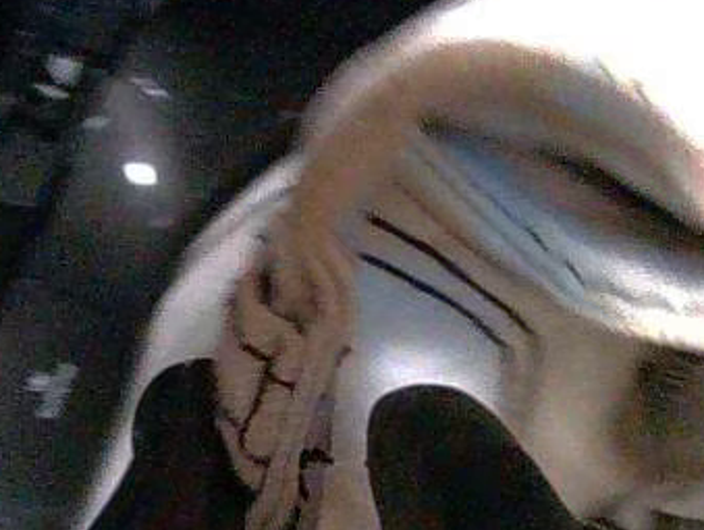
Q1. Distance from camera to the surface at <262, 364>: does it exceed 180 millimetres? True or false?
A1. False.

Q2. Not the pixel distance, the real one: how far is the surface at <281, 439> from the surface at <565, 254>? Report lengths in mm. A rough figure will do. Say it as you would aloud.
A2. Thirty-three millimetres.

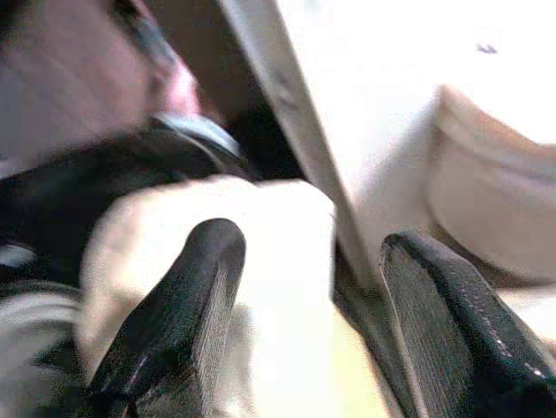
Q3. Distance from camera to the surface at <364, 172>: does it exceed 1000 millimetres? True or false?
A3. False.

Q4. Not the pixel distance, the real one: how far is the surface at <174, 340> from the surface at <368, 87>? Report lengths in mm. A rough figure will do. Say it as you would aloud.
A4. Four hundred twenty-nine millimetres.

